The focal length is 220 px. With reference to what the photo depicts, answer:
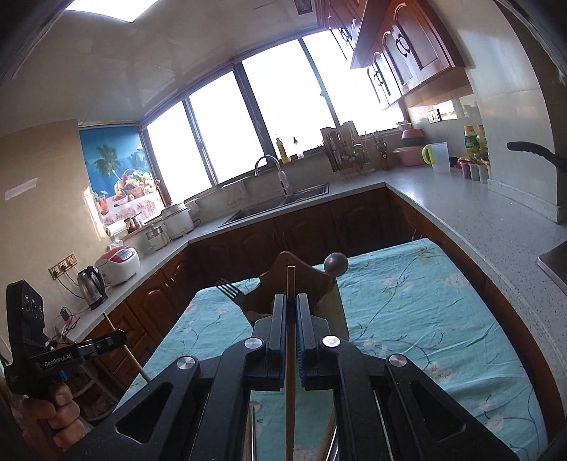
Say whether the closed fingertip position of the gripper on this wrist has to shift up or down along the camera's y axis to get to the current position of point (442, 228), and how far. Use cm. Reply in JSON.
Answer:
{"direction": "up", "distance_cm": 7.6}

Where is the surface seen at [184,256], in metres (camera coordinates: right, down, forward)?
(-0.756, 0.096, 1.466)

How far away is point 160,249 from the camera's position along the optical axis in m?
1.666

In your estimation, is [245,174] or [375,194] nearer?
[375,194]

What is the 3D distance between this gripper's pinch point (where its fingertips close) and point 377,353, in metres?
0.259

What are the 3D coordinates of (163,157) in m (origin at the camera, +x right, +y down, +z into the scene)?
(-1.426, -0.978, 2.060)

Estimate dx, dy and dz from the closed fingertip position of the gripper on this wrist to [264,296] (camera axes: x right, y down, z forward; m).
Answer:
(-0.041, 0.053, 0.230)

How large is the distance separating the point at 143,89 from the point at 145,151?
2.669 ft

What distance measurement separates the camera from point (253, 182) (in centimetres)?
180.9

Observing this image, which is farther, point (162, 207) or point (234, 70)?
point (162, 207)

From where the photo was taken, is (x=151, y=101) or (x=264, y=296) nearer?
(x=264, y=296)

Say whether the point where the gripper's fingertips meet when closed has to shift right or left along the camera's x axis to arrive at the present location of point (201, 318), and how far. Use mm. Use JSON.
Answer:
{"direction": "left", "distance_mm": 252}

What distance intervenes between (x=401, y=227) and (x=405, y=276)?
670mm

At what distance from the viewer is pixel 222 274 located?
157.9cm

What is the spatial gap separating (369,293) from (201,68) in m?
2.300

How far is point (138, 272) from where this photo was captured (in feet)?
3.977

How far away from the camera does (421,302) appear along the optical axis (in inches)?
13.79

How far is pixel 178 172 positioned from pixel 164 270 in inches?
52.41

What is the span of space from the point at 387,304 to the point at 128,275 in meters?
1.386

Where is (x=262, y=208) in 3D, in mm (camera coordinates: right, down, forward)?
(-204, -273, 1684)

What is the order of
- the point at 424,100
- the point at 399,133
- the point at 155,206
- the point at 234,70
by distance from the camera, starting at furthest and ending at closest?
the point at 155,206, the point at 234,70, the point at 399,133, the point at 424,100

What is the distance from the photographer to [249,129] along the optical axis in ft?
5.979

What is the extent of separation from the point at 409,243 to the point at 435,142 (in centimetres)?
120.8

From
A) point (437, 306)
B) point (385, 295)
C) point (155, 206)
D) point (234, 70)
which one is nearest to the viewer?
point (437, 306)

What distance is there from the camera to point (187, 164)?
2.049 m

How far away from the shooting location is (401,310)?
357mm

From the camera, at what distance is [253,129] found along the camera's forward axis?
1818mm
